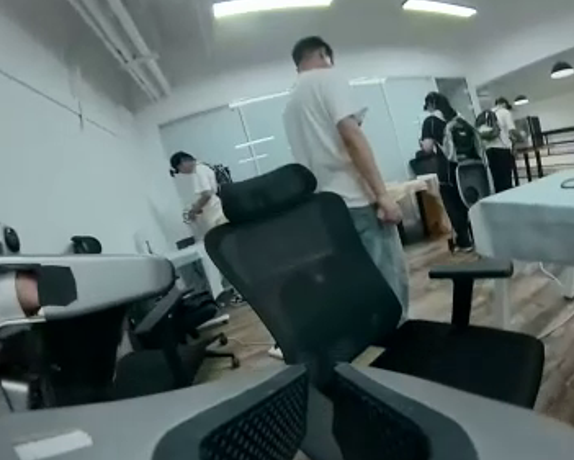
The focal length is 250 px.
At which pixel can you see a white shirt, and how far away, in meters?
[329, 128], 0.983 meters

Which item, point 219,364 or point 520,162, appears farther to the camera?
point 520,162

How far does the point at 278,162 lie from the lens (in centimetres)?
328.8

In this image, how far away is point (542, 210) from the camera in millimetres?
505

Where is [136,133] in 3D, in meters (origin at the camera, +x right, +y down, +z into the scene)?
(-1.973, -1.256, 2.958)

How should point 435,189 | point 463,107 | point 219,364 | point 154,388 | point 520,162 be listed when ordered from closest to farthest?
1. point 154,388
2. point 219,364
3. point 435,189
4. point 520,162
5. point 463,107

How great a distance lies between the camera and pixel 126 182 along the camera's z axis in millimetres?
2371

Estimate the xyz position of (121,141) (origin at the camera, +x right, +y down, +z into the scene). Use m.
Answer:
(-1.821, -0.970, 2.459)

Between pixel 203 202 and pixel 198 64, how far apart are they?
1990 mm

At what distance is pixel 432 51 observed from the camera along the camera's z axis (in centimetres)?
335.1

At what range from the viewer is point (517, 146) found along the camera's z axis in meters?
2.45

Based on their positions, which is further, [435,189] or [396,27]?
[396,27]

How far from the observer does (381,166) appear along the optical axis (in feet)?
11.10

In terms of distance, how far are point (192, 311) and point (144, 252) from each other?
3.729ft

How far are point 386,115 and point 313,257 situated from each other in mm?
3410

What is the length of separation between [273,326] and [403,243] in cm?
262.6

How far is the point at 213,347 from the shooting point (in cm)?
183.1

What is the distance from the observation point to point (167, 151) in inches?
122.10
